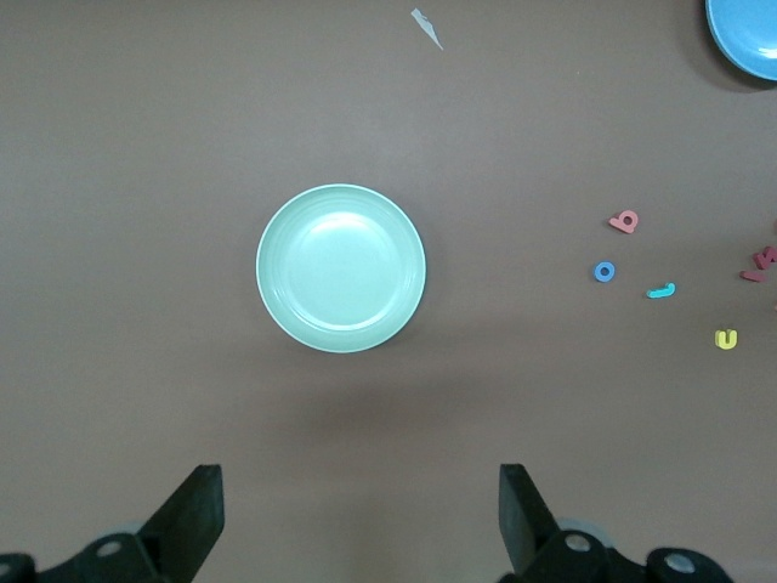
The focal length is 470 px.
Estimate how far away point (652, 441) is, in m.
0.62
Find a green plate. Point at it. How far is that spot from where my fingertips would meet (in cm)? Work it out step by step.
Where the fingertips would meet: at (362, 474), depth ≈ 16.4 cm
Green plate: at (341, 264), depth ≈ 56.7 cm
Forward = object depth - fingertip depth = 56.7 - 16.4 = 40.3 cm
Right of the fingertips ≈ -5.0 cm
Down from the fingertips ≈ -10.1 cm
Total distance = sqrt(forward^2 + right^2 + down^2) = sqrt(40.3^2 + (-5.0)^2 + (-10.1)^2) = 41.8 cm
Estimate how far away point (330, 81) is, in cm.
54.4
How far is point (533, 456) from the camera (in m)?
0.61
